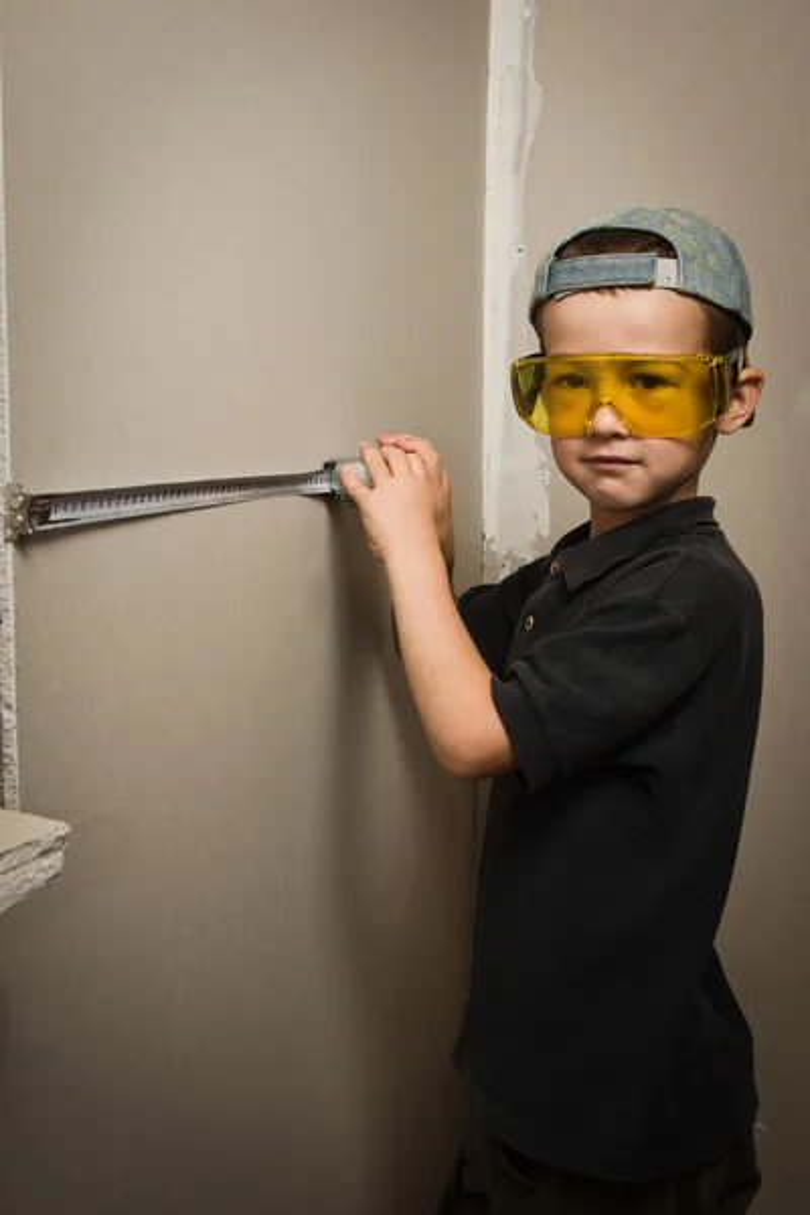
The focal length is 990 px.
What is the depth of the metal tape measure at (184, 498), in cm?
60.4
